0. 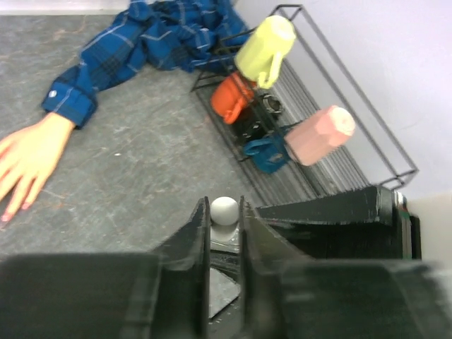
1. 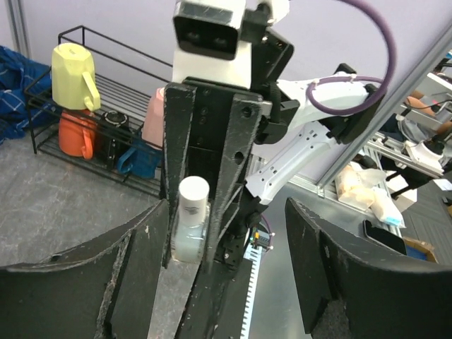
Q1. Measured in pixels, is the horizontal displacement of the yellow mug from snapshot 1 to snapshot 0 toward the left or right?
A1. Right.

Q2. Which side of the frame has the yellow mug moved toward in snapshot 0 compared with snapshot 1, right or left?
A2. Right.

